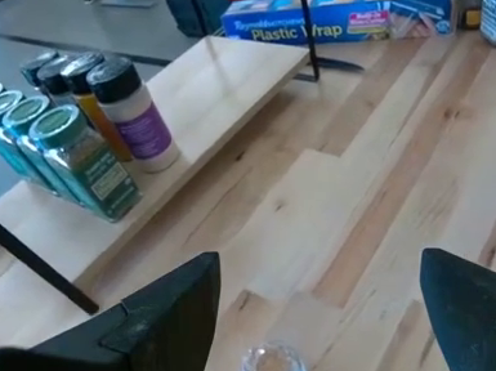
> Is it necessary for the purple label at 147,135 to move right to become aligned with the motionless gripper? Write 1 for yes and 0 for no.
1
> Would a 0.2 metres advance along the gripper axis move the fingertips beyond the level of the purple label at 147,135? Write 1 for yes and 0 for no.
0
